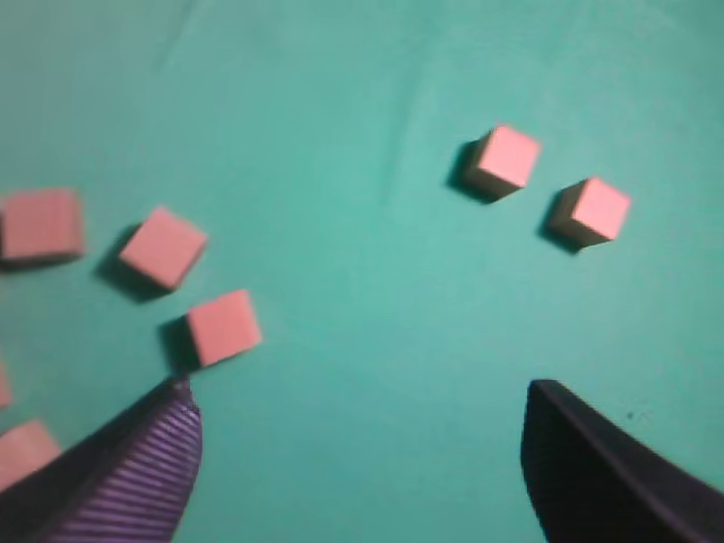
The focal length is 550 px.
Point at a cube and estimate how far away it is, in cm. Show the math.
Location: (166, 246)
Edge pixels: (145, 275), (184, 220)
Apparent span = √((184 - 145)² + (275 - 220)²) = 67 px
Real span ≈ 3.5 cm
Distance = focal length · real span / apparent span = 550 · 3.5 / 67 = 28.7 cm
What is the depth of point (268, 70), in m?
0.35
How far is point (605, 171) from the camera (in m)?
0.39
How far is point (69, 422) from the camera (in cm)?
29.6
